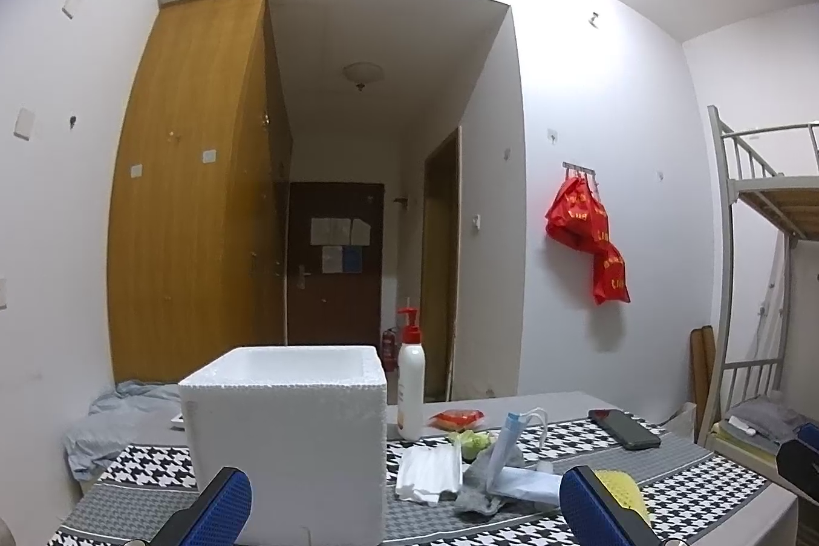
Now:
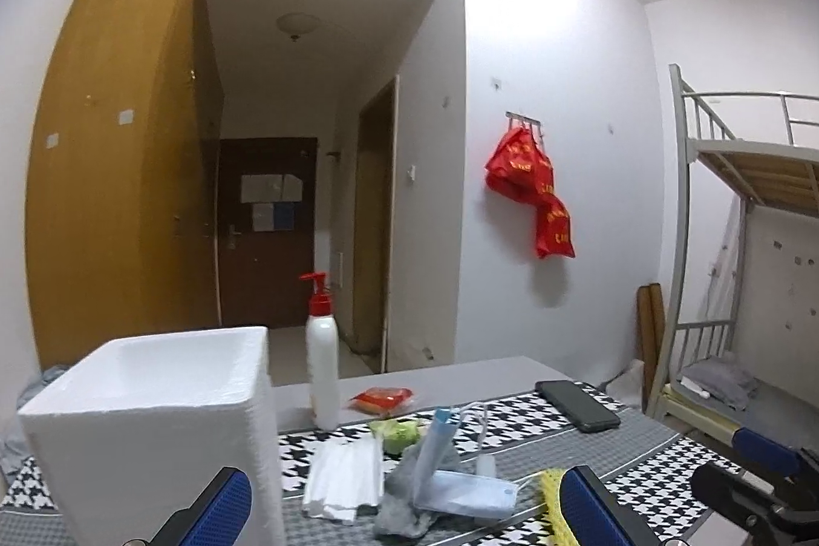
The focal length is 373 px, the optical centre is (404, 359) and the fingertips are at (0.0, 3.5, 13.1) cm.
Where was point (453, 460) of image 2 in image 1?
[518, 459]
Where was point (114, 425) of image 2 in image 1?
[271, 398]
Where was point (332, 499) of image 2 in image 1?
[419, 486]
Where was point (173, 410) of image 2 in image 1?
[327, 388]
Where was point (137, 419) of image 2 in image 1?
[293, 394]
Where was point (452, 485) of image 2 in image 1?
[518, 477]
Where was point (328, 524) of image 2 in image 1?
[416, 505]
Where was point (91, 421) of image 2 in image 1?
[253, 395]
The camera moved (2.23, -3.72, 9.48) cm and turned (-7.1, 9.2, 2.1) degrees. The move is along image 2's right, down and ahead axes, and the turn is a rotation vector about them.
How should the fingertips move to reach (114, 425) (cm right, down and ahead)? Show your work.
Same point in image 1: (271, 398)
Lens distortion: too large to triangulate
Depth by eye ~ 16.0 cm
Right of the camera ~ -16.3 cm
Down from the camera ~ 3.7 cm
Offset = (right, down, depth) - fingertips = (-16.3, 3.7, 16.0) - (0.0, 3.5, 13.1) = (-16.3, 0.2, 2.9) cm
Is that point where the fingertips would close? no
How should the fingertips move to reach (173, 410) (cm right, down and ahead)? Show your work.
Same point in image 1: (327, 388)
Lens distortion: too large to triangulate
Depth by eye ~ 17.0 cm
Right of the camera ~ -12.3 cm
Down from the camera ~ 2.7 cm
Offset = (right, down, depth) - fingertips = (-12.3, 2.7, 17.0) - (0.0, 3.5, 13.1) = (-12.3, -0.8, 3.9) cm
Is that point where the fingertips would close? no
